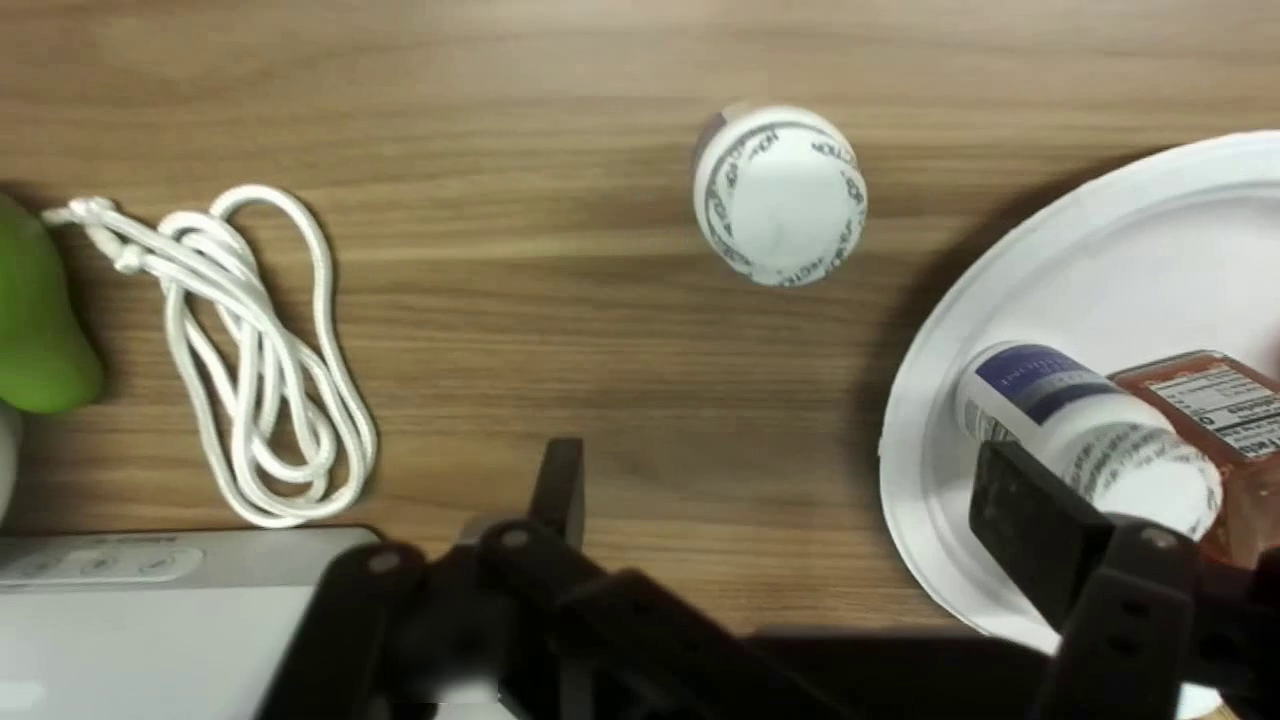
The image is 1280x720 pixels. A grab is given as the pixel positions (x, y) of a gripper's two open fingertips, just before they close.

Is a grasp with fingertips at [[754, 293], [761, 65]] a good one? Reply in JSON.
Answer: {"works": true}

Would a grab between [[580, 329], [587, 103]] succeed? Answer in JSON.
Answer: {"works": false, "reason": "misses"}

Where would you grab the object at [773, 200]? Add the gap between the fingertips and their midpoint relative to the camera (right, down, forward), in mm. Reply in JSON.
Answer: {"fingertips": [[681, 247], [864, 120]], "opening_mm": 61, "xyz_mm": [36, -51, 210]}

